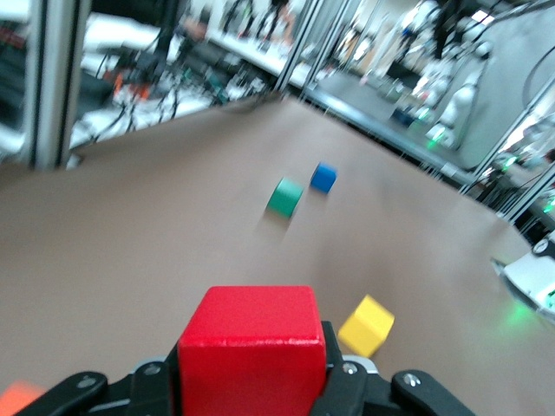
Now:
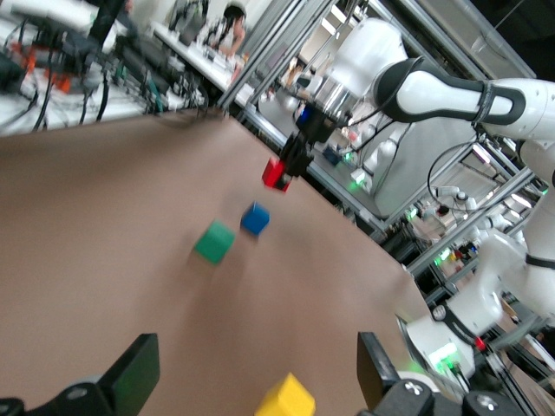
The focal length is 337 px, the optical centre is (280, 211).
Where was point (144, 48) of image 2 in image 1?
[201, 51]
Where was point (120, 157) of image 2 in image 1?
[195, 142]
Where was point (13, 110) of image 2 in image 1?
[109, 119]
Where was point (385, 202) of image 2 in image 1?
[471, 152]
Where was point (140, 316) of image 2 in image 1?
[228, 257]
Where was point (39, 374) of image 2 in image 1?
[159, 292]
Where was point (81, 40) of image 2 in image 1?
[150, 55]
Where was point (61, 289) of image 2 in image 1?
[164, 238]
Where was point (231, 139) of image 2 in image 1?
[293, 116]
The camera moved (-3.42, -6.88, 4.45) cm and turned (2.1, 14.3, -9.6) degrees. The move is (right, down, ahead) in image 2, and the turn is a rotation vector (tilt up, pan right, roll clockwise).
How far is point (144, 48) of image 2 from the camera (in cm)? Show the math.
Same point in image 1: (201, 51)
Lens distortion: small
Without the rotation = (201, 51) rotated by (-2.1, -14.3, 9.6) degrees = (138, 34)
Shift in y = 34 - 48 = -14 px
Pixels from centre = 34 - 211 = -177 px
Depth = (focal length * move down - pixels from centre * move ahead) / shift = (337 * (-6.88) - (-177) * 4.45) / (-14) = (-2318.56 - (-787.65)) / (-14) = -1530.91 / (-14) = 109.4 cm
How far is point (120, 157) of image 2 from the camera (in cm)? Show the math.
Same point in image 1: (195, 142)
Lens distortion: small
Without the rotation = (195, 142) rotated by (-2.1, -14.3, 9.6) degrees = (112, 127)
Shift in y = 127 - 157 = -30 px
Pixels from centre = 127 - 211 = -84 px
Depth = (focal length * move down - pixels from centre * move ahead) / shift = (337 * (-6.88) - (-84) * 4.45) / (-30) = (-2318.56 - (-373.8)) / (-30) = -1944.76 / (-30) = 64.8 cm
